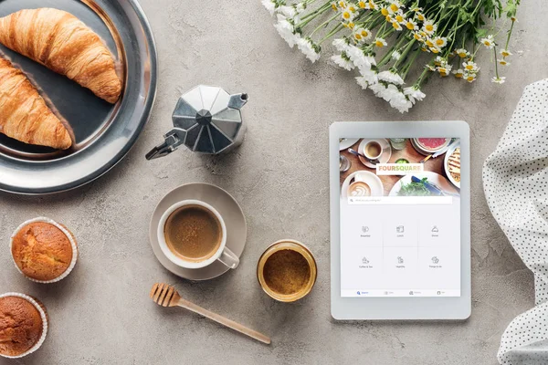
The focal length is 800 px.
What depth does the camera see the golden muffin at x=44, y=250 at in m?
0.920 m

please estimate depth for the wooden honey dipper
(in m)
0.953 m

Quick one: depth of the tablet in m?
0.957 m

What is the depth value of point x=44, y=200 in m?
0.970 m

Could you work out the distance between the tablet at x=399, y=220 and the small ceramic cup at x=216, y=256 in m?
0.224 m

How far into the scene is the muffin in paper liner at x=64, y=232, counting from the camera in m?
0.940 m

